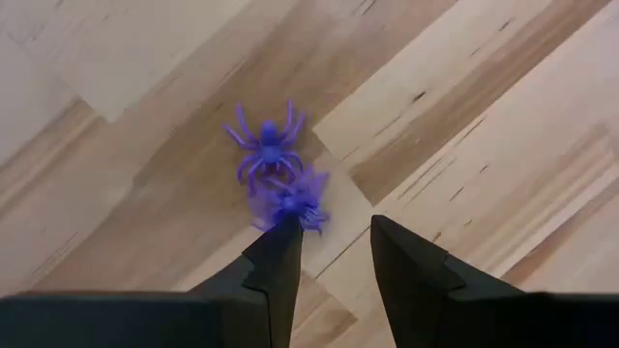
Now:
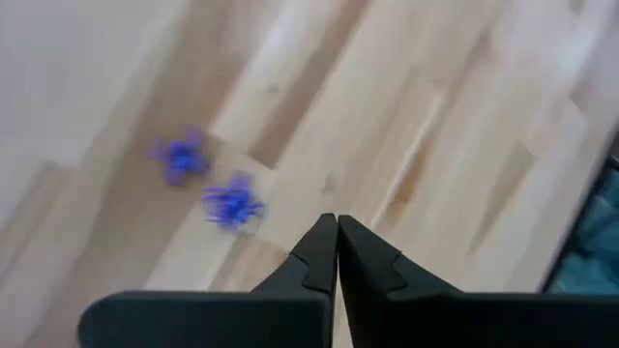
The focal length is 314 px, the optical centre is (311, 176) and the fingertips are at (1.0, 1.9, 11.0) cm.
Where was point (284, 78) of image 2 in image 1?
[444, 83]
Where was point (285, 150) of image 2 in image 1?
[397, 187]
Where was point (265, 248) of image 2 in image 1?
[322, 300]
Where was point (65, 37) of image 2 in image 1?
out of view
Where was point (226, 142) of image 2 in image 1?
[329, 152]
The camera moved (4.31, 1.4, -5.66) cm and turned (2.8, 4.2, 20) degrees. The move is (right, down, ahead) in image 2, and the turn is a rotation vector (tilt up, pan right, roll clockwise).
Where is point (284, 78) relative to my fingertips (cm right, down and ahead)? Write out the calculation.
Match in image 1: (444, 83)
Lens distortion: small
Without the rotation = (444, 83) rotated by (-2.8, -4.2, -20) degrees = (381, 67)
Shift in x = 381 - 284 = 97 px
Pixels from centre = 381 - 311 = 70 px
Depth = (focal length * move right - pixels from centre * move ahead) / shift = (314 * 4.31 - 70 * (-5.66)) / 97 = (1353.34 - (-396.2)) / 97 = 1749.54 / 97 = 18.0 cm
Right of the camera = (x - centre x) * depth / focal length = (284 - 311) * 18.0 / 314 = -1.5 cm
Down from the camera = (y - centre y) * depth / focal length = (78 - 176) * 18.0 / 314 = -5.6 cm
Offset = (right, down, depth) - fingertips = (-1.5, -5.6, 18.0) - (1.0, 1.9, 11.0) = (-2.5, -7.5, 7.0) cm
If I closed now, would that point be between the fingertips? no
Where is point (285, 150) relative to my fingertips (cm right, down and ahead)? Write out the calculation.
Match in image 1: (397, 187)
Lens distortion: small
Without the rotation = (397, 187) rotated by (-2.8, -4.2, -20) degrees = (374, 176)
Shift in x = 374 - 285 = 89 px
Pixels from centre = 374 - 311 = 63 px
Depth = (focal length * move right - pixels from centre * move ahead) / shift = (314 * 4.31 - 63 * (-5.66)) / 89 = (1353.34 - (-356.58)) / 89 = 1709.92 / 89 = 19.2 cm
Right of the camera = (x - centre x) * depth / focal length = (285 - 311) * 19.2 / 314 = -1.6 cm
Down from the camera = (y - centre y) * depth / focal length = (150 - 176) * 19.2 / 314 = -1.6 cm
Offset = (right, down, depth) - fingertips = (-1.6, -1.6, 19.2) - (1.0, 1.9, 11.0) = (-2.6, -3.5, 8.2) cm
If I closed now, would that point be between the fingertips? no
